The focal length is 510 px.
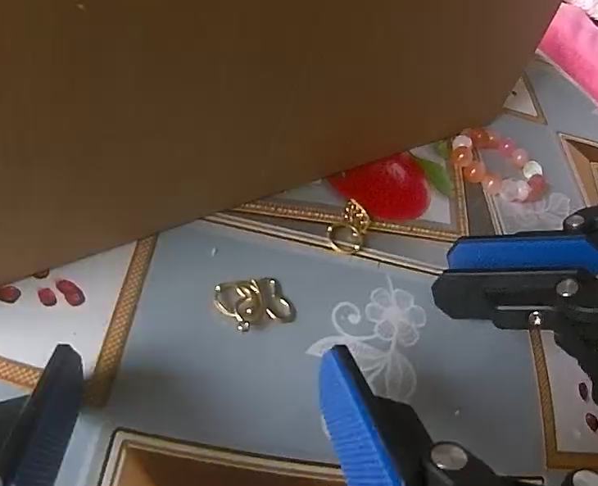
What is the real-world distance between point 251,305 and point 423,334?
0.058m

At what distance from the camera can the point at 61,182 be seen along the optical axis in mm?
108

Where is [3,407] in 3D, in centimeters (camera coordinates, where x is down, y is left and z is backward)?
(3.2, 5.5, -8.1)

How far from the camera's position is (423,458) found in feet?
0.266

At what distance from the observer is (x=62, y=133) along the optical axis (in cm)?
9.8

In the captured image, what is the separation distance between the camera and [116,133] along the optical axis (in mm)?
108

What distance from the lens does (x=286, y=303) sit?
5.95 inches

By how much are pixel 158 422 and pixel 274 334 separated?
0.139ft

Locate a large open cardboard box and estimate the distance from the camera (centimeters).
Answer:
(111, 53), 8.9 centimeters

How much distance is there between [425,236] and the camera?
7.48 inches

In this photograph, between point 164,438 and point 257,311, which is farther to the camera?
point 257,311

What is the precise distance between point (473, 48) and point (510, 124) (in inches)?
4.12

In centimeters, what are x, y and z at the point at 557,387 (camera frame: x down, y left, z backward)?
(5.2, -9.7, -16.4)

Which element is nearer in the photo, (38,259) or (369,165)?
(38,259)

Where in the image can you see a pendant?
(349, 229)

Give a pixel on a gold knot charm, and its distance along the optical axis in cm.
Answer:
(254, 302), 14.8 cm

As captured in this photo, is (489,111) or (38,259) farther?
(489,111)

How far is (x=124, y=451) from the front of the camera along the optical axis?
0.109m

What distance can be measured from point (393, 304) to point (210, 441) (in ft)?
0.247

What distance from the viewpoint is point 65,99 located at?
91mm
